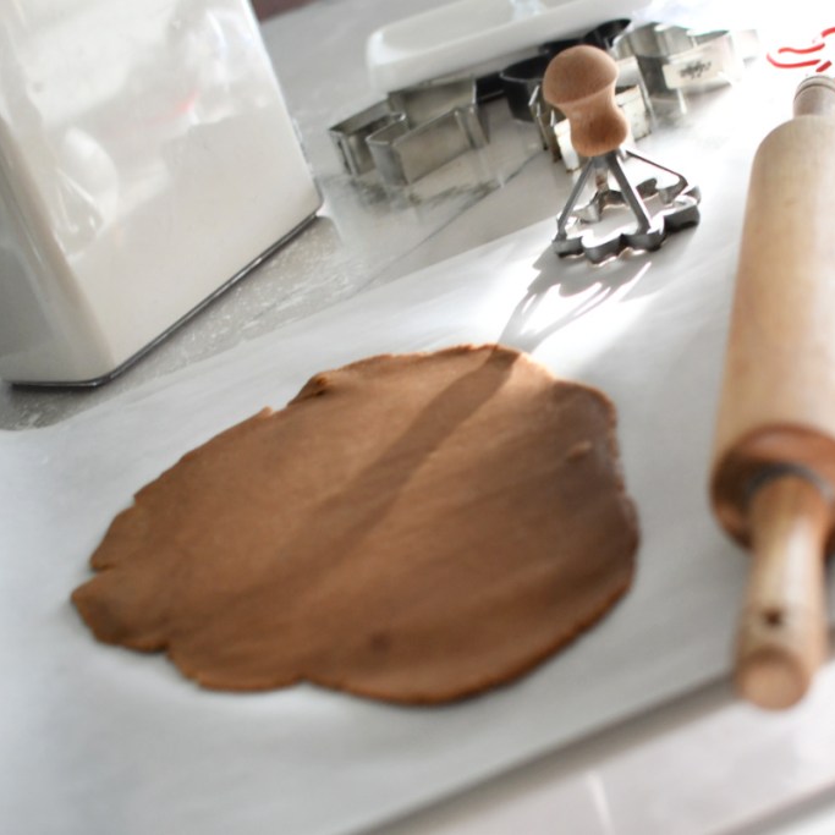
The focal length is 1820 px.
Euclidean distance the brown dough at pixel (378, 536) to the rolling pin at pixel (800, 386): 221 mm
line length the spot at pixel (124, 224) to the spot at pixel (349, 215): 208 mm
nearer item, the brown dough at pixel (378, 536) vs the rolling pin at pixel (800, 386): the rolling pin
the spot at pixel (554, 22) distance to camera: 1226 mm
